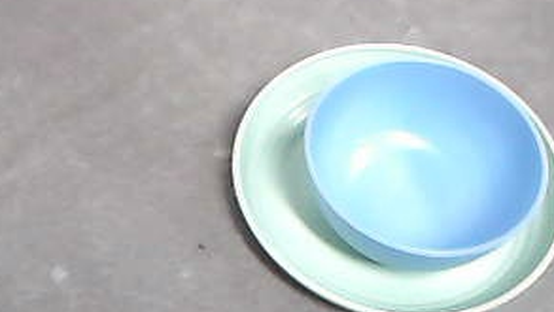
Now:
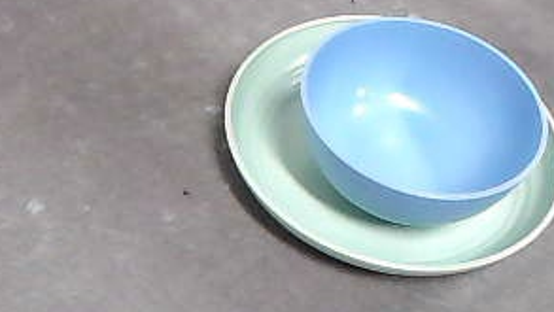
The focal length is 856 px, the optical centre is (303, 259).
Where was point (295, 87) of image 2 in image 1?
[300, 130]
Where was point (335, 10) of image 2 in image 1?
[335, 34]
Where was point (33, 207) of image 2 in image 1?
[57, 274]
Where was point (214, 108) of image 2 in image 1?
[222, 153]
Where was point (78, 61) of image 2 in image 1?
[87, 112]
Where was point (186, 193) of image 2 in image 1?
[200, 247]
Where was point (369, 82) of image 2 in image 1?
[372, 119]
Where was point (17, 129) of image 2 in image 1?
[35, 192]
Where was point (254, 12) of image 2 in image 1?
[255, 41]
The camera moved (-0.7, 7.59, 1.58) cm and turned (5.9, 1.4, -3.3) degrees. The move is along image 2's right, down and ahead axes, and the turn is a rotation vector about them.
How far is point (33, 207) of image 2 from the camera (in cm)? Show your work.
Match in image 1: (57, 274)
Lens distortion: small
Without the rotation = (57, 274) rotated by (-5.9, -1.4, 3.3) degrees = (30, 348)
Shift in y = 348 - 207 = 141 px
Pixels from centre = 348 - 259 = 89 px
Depth = (focal length * move down - pixels from centre * move ahead) / shift = (856 * 7.59 - 89 * 1.58) / 141 = (6497.04 - 140.62) / 141 = 6356.42 / 141 = 45.1 cm
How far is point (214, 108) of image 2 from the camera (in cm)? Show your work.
Match in image 1: (222, 153)
Lens distortion: small
Without the rotation = (222, 153) rotated by (-5.9, -1.4, 3.3) degrees = (205, 236)
Shift in y = 236 - 108 = 128 px
Pixels from centre = 236 - 259 = -23 px
Depth = (focal length * move down - pixels from centre * move ahead) / shift = (856 * 7.59 - (-23) * 1.58) / 128 = (6497.04 - (-36.34)) / 128 = 6533.38 / 128 = 51.0 cm
